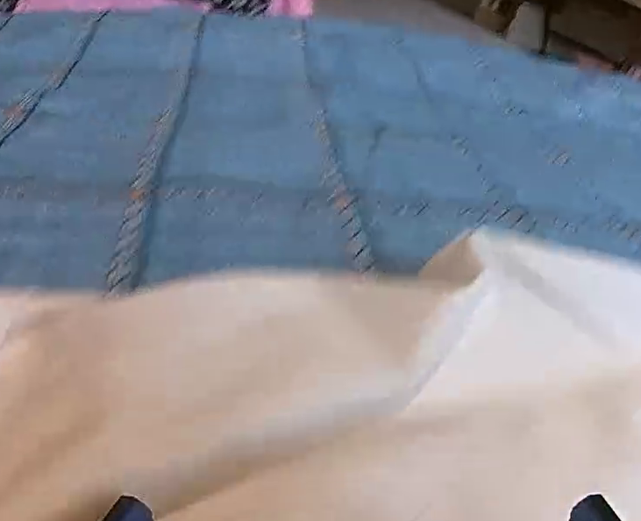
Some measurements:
**Any idea how far the point at (288,471) is from the point at (497,209)?
A) 288 mm
B) 608 mm**
A

**Determine whether the point at (576,2) or the point at (127,130) is closer to the camera.
A) the point at (127,130)
B) the point at (576,2)**
A

**Give the depth of the point at (497,209) relative to the camera.
A) 233 mm
B) 652 mm
C) 390 mm**
C

**Give an estimate of the distance between the point at (573,124) and the point at (576,2).
A) 5448 mm
B) 3180 mm
C) 9331 mm
D) 15984 mm**
B

**What's the distance from my viewpoint to the point at (288,471)?
A) 1233 mm
B) 322 mm
C) 165 mm
D) 630 mm**
C

**please estimate depth for the point at (297,124)
A) 255 mm
B) 1445 mm
C) 455 mm
D) 811 mm**
C

**the camera and the point at (295,123) less than 340 mm apart?
A) Yes
B) No**
B

**What's the straight distance from the point at (127,130) over to the point at (297,124)?
A) 143 mm
B) 502 mm
C) 268 mm**
A

